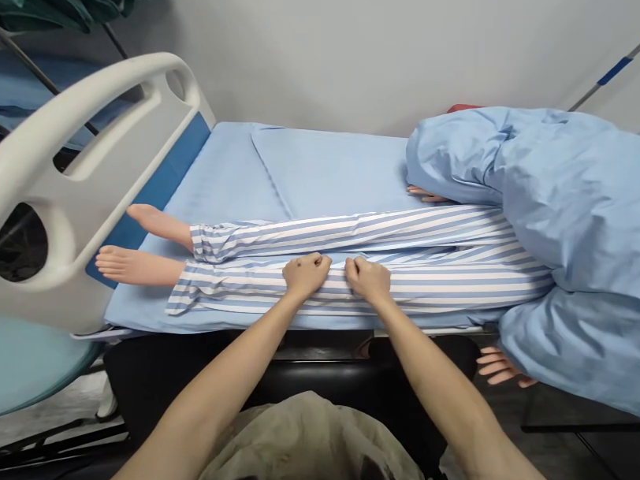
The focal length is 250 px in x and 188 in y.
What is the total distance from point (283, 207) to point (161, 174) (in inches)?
12.06

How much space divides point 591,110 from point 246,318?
5.368ft

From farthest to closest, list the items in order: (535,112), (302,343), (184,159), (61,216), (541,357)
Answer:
(302,343) > (184,159) > (535,112) > (61,216) > (541,357)

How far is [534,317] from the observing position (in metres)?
0.396

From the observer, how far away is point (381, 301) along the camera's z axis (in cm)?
40.0

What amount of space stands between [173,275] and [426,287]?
47.5cm

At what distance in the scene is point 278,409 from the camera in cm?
40.6

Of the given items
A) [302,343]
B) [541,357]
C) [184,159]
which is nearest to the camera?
[541,357]

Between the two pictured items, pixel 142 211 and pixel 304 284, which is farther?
pixel 142 211

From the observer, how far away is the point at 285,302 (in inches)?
15.15

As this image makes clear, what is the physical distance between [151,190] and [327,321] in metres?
0.576

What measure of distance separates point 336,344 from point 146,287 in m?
0.738

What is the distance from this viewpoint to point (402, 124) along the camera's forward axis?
1.225 metres

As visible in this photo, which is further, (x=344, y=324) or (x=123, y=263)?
(x=344, y=324)

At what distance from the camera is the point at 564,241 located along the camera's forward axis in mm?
356

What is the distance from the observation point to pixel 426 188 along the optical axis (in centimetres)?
71.0

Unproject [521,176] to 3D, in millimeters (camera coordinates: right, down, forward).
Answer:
(384, -160, 426)

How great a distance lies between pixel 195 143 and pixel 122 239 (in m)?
0.474

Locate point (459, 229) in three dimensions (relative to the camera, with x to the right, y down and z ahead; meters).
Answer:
(0.347, -0.034, 0.567)

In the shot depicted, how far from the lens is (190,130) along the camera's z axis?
80.0cm

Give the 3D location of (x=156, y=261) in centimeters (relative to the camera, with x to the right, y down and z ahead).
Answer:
(-27.5, 5.0, 46.3)

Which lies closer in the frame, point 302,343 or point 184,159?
point 184,159

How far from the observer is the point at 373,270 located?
1.379 ft
